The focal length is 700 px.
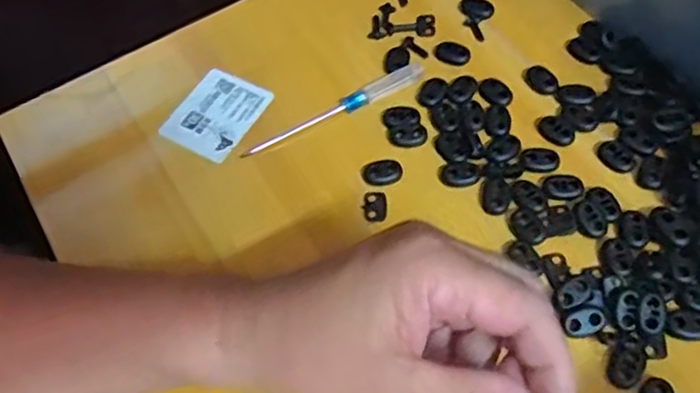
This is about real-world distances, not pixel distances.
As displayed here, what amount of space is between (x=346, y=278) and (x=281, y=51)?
360 millimetres

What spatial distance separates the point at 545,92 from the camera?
42.2 cm

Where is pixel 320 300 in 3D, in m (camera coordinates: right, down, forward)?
(-0.011, 0.038, 0.254)

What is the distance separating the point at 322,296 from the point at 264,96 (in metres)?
0.213

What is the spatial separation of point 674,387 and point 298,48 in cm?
38.0

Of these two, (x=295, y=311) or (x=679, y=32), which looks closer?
(x=295, y=311)

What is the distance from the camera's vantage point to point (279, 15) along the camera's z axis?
55.7cm

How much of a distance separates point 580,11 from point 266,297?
30.9cm

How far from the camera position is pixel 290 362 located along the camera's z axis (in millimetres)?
254

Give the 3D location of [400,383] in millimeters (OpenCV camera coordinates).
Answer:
(18, 67, 250)

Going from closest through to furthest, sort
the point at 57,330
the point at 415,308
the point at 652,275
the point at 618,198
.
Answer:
1. the point at 415,308
2. the point at 57,330
3. the point at 652,275
4. the point at 618,198

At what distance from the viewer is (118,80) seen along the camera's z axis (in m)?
0.549

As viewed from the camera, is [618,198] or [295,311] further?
[618,198]

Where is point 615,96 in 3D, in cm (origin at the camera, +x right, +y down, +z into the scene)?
(15.6, -5.9, 41.1)

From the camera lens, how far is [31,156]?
56.3 centimetres

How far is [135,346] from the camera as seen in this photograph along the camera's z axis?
0.274 m

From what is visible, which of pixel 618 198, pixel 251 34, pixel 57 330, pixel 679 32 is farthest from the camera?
pixel 251 34

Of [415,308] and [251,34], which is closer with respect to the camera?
[415,308]

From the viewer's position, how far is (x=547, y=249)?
0.369 metres

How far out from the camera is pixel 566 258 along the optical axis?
36.6 centimetres

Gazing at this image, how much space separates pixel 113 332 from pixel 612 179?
0.892ft

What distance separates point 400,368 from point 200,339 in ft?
0.253

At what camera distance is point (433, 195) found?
389mm
